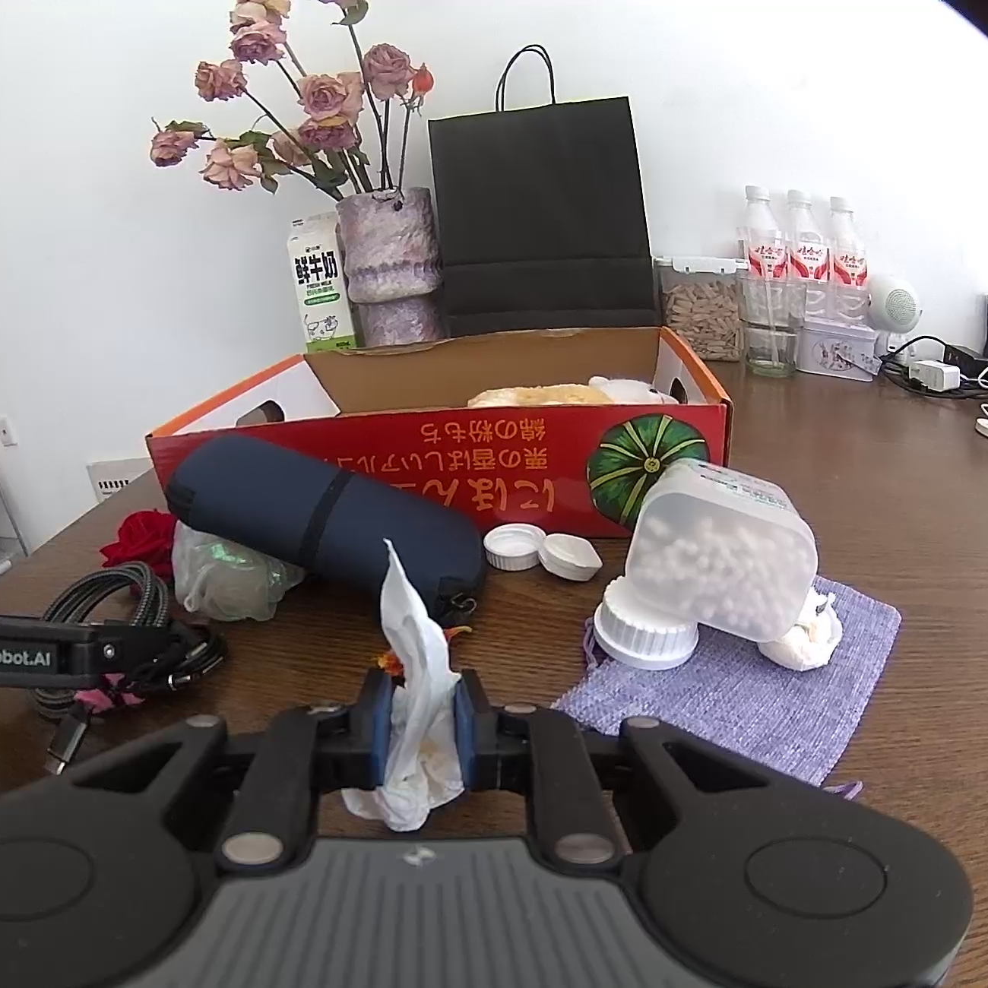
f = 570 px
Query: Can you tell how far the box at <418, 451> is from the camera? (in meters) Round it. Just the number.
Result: 0.27
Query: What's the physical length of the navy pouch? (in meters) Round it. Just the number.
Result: 0.14
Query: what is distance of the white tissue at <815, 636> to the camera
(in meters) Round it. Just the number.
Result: 0.17
